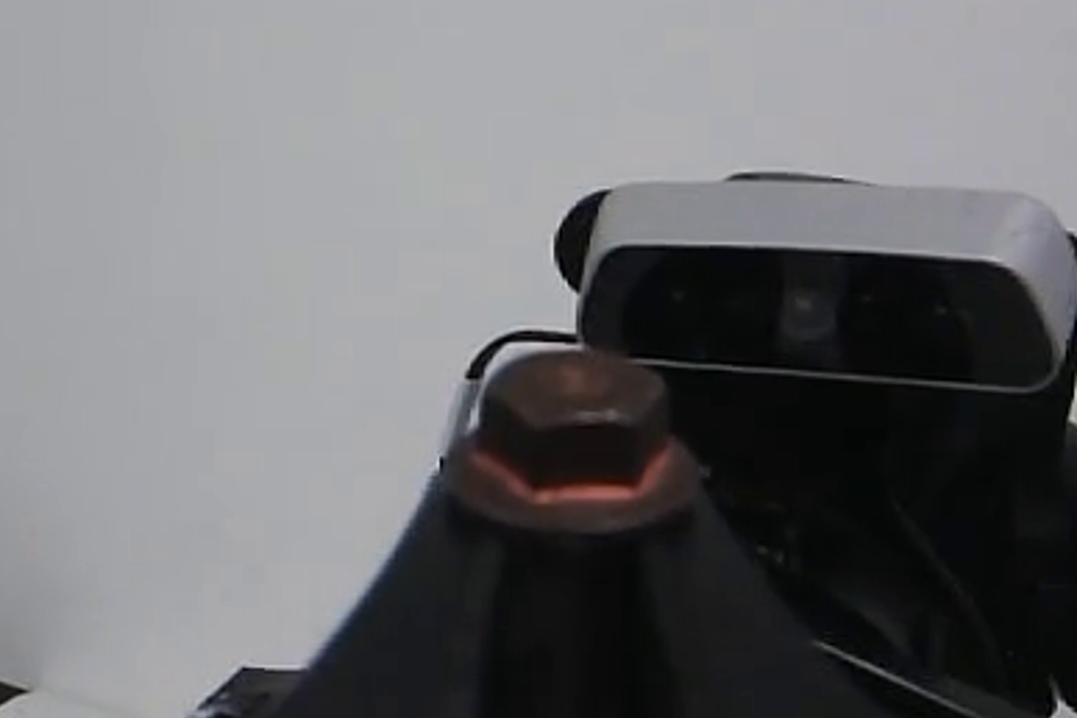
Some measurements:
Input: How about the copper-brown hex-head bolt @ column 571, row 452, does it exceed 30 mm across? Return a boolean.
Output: False
